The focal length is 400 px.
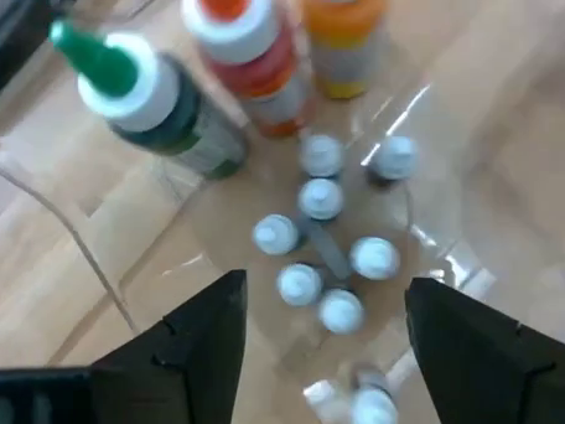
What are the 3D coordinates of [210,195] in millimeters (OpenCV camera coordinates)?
(-39, -9, 221)

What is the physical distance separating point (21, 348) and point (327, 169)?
0.670 feet

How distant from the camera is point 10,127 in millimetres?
244

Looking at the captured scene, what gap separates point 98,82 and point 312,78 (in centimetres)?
12.4

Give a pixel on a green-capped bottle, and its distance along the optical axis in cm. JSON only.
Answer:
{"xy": [148, 98], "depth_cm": 12.3}

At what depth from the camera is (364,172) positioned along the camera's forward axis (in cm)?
20.9

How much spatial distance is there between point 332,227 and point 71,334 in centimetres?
15.9

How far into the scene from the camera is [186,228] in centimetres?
22.2

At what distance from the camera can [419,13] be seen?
0.692ft

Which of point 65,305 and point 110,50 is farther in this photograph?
point 65,305

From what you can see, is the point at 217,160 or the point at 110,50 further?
the point at 217,160

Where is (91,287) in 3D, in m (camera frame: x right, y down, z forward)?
(-0.108, 0.042, 0.228)

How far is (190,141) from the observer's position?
155mm

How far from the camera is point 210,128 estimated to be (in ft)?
0.53

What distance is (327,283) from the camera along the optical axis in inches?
8.13

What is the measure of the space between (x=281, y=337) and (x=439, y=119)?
14.0cm

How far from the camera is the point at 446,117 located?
8.06 inches

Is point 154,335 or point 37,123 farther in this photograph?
point 37,123
